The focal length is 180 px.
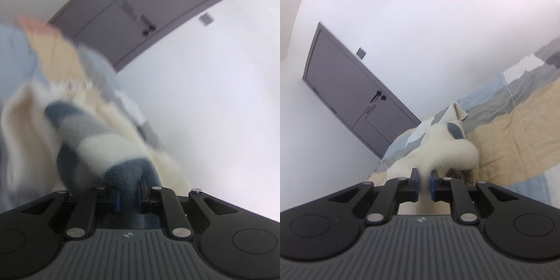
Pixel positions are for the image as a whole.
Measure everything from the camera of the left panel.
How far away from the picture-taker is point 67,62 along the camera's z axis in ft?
1.66

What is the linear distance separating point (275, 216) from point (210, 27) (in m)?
1.82

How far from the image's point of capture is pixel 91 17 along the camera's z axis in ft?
3.95

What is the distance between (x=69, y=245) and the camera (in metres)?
0.05

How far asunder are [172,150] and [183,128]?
19.1cm

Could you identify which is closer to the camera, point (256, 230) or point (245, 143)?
point (256, 230)

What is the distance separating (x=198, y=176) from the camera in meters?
1.39

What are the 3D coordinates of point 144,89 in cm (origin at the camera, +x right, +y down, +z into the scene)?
(3.6, -36.5, 129.8)

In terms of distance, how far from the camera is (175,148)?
1.37 metres

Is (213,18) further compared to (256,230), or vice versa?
(213,18)

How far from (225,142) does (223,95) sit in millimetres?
348

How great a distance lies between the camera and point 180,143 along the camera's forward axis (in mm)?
1352

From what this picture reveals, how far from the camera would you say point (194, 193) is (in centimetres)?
10.2

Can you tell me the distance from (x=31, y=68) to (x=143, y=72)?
101.9cm

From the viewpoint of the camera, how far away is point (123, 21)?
3.863ft

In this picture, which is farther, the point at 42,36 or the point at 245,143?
the point at 245,143

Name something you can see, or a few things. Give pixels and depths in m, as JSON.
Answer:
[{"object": "patchwork bed cover", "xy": [10, 59], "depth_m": 0.289}]

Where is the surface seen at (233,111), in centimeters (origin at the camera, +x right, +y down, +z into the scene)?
(69.0, -20.9, 121.1)
